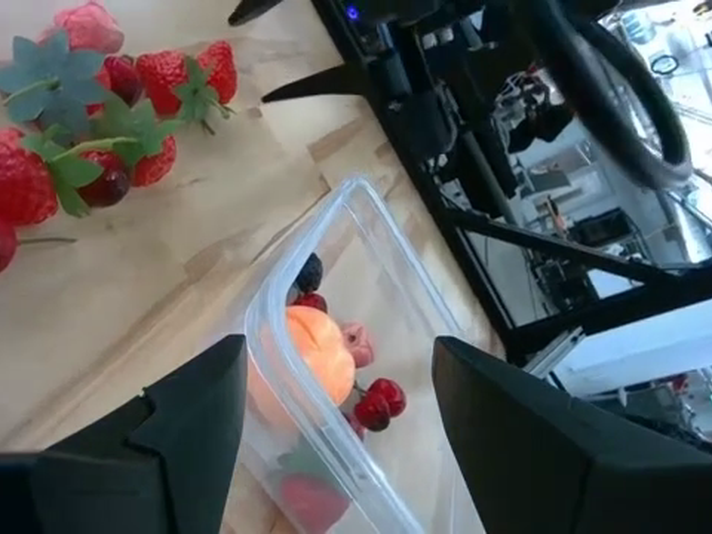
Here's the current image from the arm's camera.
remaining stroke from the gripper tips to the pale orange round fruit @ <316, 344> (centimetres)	9.5
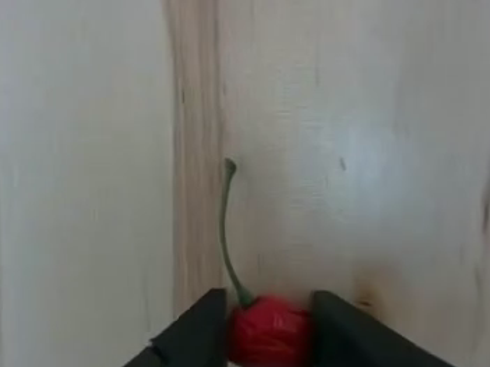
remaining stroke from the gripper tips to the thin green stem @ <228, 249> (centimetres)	1.2
